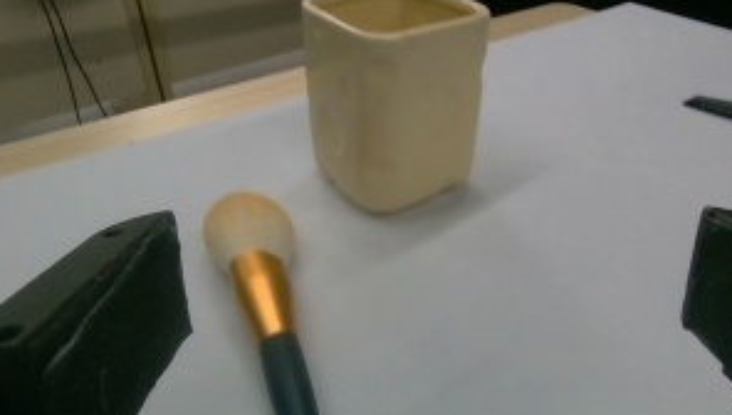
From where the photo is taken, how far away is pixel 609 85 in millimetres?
454

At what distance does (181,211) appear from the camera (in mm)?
321

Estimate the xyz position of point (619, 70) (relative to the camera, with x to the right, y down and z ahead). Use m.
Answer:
(0.232, -0.126, 0.480)

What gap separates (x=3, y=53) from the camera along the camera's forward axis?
1.192 m

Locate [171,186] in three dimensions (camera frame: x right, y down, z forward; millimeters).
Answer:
(-122, -13, 341)

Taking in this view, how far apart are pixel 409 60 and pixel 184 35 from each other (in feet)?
4.409

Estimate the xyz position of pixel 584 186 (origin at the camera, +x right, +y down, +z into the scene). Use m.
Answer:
(0.138, -0.013, 0.334)

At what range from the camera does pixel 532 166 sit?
0.354 meters

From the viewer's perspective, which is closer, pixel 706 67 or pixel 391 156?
pixel 391 156

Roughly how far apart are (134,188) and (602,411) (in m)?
0.286

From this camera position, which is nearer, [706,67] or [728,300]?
[728,300]

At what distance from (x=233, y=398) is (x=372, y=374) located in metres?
0.057

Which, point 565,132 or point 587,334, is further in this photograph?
point 565,132

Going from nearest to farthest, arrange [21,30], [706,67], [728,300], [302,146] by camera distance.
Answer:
[728,300] → [302,146] → [706,67] → [21,30]

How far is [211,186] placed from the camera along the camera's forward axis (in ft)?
1.116

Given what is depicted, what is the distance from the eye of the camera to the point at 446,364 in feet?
0.754

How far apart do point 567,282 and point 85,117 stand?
4.547 feet

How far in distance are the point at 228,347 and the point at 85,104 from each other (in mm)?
1317

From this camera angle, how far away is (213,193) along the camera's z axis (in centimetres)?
33.4

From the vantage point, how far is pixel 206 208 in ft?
1.056

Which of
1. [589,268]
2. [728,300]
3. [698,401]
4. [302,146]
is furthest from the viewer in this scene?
[302,146]

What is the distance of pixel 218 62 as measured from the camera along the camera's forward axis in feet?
5.028

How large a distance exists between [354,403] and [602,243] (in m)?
0.165
